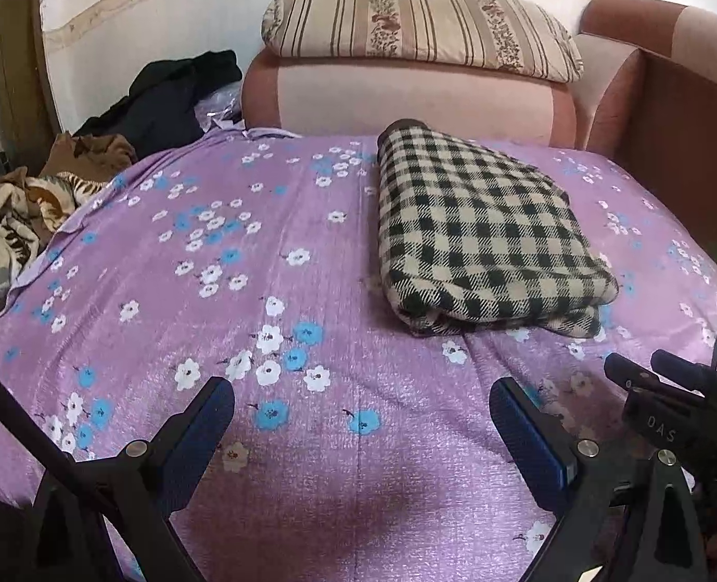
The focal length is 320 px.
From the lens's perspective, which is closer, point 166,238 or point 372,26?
point 166,238

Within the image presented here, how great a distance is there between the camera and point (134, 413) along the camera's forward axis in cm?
18.8

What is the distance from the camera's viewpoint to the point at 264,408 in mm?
202

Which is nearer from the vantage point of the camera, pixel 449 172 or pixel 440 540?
pixel 440 540

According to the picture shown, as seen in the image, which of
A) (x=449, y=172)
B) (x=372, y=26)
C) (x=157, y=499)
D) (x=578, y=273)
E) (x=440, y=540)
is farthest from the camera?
(x=372, y=26)

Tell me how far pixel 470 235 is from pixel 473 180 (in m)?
0.09

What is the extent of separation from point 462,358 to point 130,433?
0.26 meters

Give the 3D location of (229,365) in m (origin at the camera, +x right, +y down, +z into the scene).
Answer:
(-0.098, 0.057, 0.226)

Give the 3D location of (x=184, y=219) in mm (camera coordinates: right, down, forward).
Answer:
(-235, -96, 382)

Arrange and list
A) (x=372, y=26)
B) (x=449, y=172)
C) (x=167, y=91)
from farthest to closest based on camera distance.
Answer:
1. (x=167, y=91)
2. (x=372, y=26)
3. (x=449, y=172)

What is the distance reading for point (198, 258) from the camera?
0.32 metres

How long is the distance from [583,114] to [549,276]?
75.0cm

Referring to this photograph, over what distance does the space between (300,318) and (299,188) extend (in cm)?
23.8

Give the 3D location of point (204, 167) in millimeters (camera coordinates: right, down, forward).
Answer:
(-282, -225, 509)

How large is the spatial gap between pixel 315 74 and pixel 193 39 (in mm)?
541

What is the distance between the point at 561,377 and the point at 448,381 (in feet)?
0.32

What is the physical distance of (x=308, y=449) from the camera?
18.3 cm

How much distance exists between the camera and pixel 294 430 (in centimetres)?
19.2

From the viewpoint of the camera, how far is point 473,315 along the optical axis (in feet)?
0.73

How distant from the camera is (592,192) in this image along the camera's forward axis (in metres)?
0.45

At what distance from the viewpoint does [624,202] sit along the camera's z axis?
436mm

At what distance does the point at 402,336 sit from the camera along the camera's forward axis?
0.25 metres

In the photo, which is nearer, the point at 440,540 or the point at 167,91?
the point at 440,540
